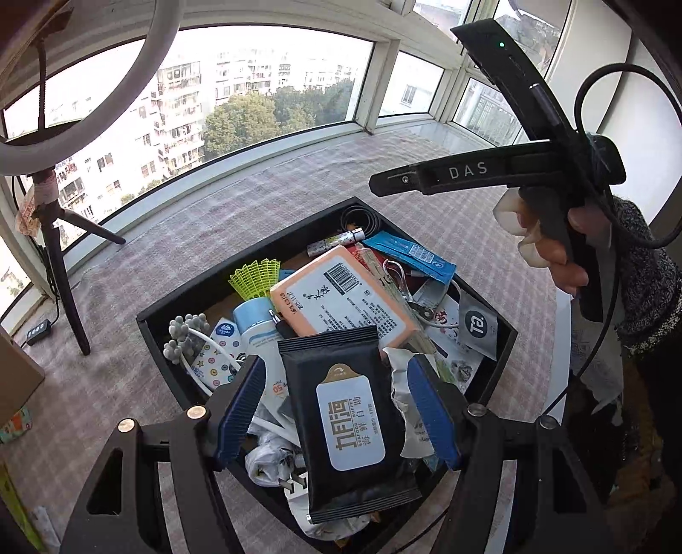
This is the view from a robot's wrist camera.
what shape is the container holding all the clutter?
rectangular, with a low rim
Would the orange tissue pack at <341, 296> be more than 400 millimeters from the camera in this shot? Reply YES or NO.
NO
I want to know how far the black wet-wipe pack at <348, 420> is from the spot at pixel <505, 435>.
127 millimeters
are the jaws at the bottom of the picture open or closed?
they're open, with a wide gap between the two blue pads.
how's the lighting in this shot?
bright daylight, with the windows a bit washed out
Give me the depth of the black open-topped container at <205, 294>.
268 millimeters
